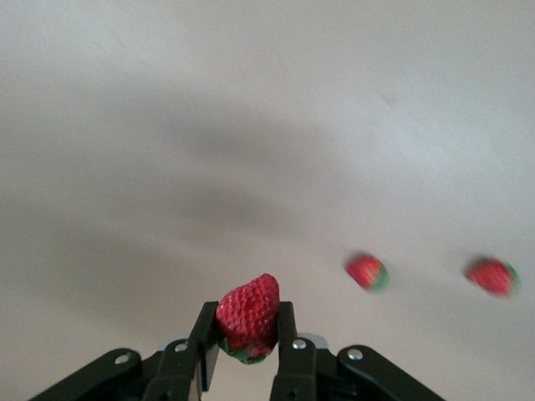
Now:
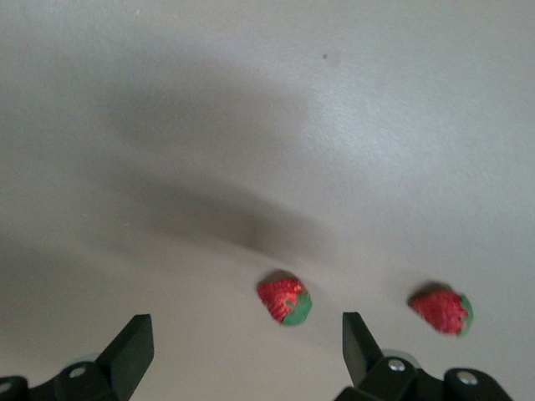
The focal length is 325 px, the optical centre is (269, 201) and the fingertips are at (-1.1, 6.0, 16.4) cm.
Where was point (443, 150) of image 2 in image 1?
[480, 156]
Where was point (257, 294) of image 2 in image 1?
[346, 271]
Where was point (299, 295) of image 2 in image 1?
[378, 269]
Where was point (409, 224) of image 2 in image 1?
[458, 212]
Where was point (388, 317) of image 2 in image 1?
[448, 284]
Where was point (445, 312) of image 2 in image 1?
[495, 278]
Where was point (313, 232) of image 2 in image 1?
[381, 222]
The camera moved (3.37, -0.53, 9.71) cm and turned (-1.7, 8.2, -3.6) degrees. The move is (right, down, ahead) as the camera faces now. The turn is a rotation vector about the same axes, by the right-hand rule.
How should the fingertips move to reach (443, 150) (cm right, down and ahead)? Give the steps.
In image 1: (480, 156)
Lens distortion: small, but there's too little parallax to triangulate reliably
Depth by eye ~ 20.4 cm
Right of the camera = (x - centre x) * depth / focal length = (443 - 269) * 20.4 / 325 = 10.9 cm
Down from the camera = (y - centre y) * depth / focal length = (150 - 201) * 20.4 / 325 = -3.2 cm
Offset = (right, down, depth) - fingertips = (10.9, -3.2, 20.4) - (-1.1, 6.0, 16.4) = (12.0, -9.2, 4.0) cm
Would the fingertips close on that exact spot? no
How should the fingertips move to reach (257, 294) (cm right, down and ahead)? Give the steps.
In image 1: (346, 271)
Lens distortion: small
Corrected for the turn = (346, 271) rotated by (1.7, -8.2, 3.6) degrees = (294, 263)
Disparity in x = 294 - 257 = 37 px
Pixels from centre = 294 - 269 = 25 px
Depth = (focal length * move right - pixels from centre * move ahead) / disparity = (325 * 3.37 - 25 * 9.71) / 37 = (1095.25 - 242.75) / 37 = 852.5 / 37 = 23.0 cm
Right of the camera = (x - centre x) * depth / focal length = (257 - 269) * 23.0 / 325 = -0.8 cm
Down from the camera = (y - centre y) * depth / focal length = (294 - 201) * 23.0 / 325 = 6.6 cm
Offset = (right, down, depth) - fingertips = (-0.8, 6.6, 23.0) - (-1.1, 6.0, 16.4) = (0.3, 0.6, 6.6) cm
Would the fingertips close on that exact spot? no
